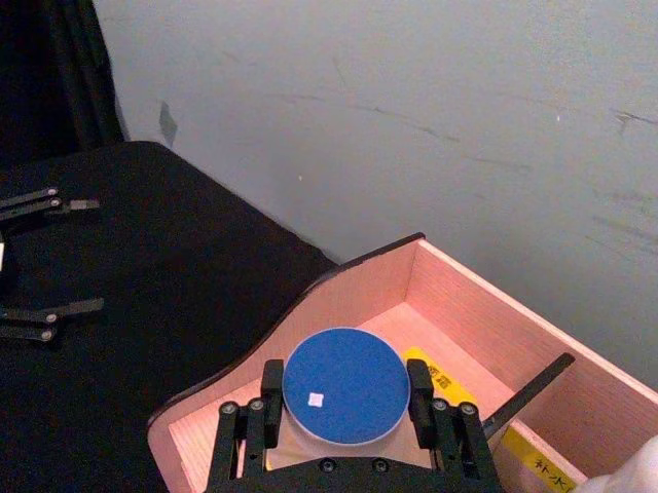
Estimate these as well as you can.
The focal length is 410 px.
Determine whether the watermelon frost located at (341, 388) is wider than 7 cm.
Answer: Nope.
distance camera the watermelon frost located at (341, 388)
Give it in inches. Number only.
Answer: 5.7
